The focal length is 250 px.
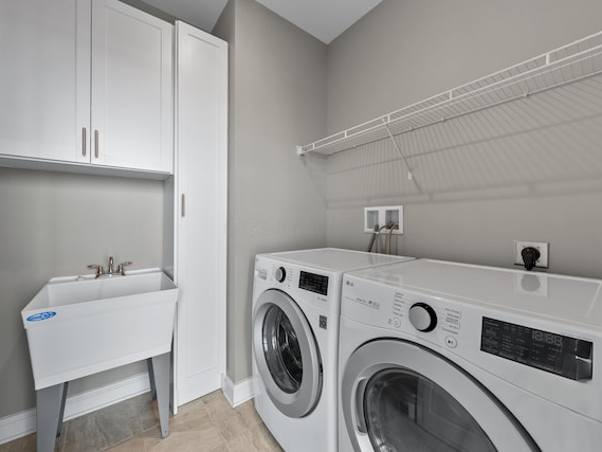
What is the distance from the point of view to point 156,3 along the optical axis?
1.71m

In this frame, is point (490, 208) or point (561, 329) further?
point (490, 208)

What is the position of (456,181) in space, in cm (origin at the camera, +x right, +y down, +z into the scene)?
(83, -24, 139)

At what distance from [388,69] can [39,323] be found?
2.33 m

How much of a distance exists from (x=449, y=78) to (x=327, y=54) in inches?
46.9

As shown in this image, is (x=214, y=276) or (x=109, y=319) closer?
(x=109, y=319)

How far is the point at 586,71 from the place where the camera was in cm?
102

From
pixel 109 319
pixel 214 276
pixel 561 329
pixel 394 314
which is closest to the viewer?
pixel 561 329

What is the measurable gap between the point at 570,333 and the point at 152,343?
1585 millimetres

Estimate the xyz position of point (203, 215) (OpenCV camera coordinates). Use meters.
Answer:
(-0.65, -0.07, 1.64)

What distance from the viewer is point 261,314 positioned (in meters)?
1.41

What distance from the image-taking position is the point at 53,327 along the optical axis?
3.39 ft

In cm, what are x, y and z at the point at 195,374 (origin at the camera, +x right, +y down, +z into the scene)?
(-70, 97, 162)

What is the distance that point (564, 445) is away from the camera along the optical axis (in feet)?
1.66

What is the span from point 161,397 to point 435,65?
2.40m

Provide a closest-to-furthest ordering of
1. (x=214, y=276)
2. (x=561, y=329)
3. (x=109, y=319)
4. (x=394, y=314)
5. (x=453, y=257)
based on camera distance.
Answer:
(x=561, y=329) → (x=394, y=314) → (x=109, y=319) → (x=453, y=257) → (x=214, y=276)

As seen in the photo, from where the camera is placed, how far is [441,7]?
1443 millimetres

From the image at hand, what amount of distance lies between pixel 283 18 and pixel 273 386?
8.04 feet

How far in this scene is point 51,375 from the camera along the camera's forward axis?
41.4 inches

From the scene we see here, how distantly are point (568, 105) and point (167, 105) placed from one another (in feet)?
6.55

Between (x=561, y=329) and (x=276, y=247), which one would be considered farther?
(x=276, y=247)

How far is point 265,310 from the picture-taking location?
54.9 inches

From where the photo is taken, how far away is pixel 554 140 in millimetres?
1104
